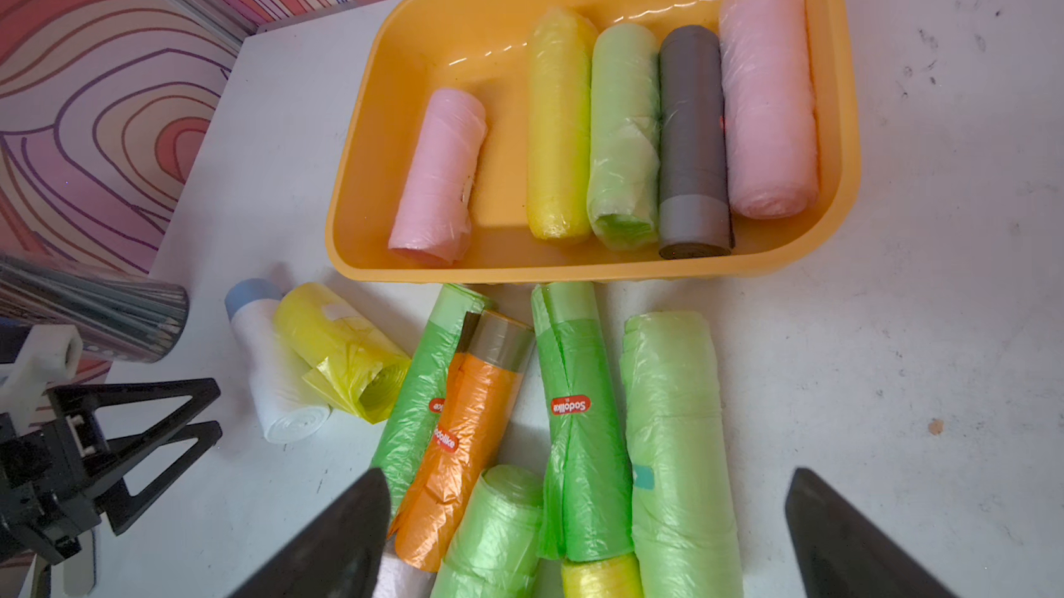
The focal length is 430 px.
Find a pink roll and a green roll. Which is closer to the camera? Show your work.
Pink roll: pixel (765, 39), depth ≈ 26.6 cm
Green roll: pixel (684, 526), depth ≈ 20.7 cm
Compare the depths: 20.7 < 26.6
Closer to the camera: green roll
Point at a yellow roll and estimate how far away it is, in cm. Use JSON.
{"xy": [360, 366], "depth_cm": 30.8}
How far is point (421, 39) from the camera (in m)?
0.40
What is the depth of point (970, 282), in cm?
23.3
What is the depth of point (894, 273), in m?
0.25
